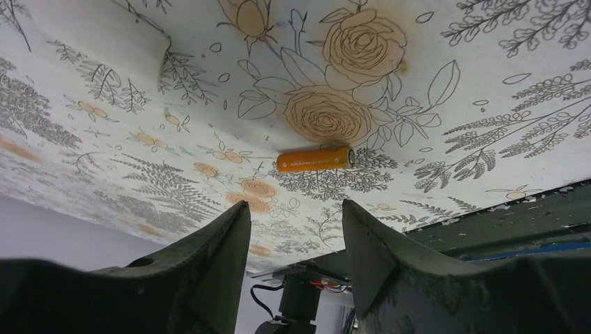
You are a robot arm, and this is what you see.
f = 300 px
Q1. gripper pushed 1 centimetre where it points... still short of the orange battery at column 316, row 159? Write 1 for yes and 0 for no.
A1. 1

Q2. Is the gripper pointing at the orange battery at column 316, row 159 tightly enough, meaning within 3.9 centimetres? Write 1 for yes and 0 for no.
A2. 1

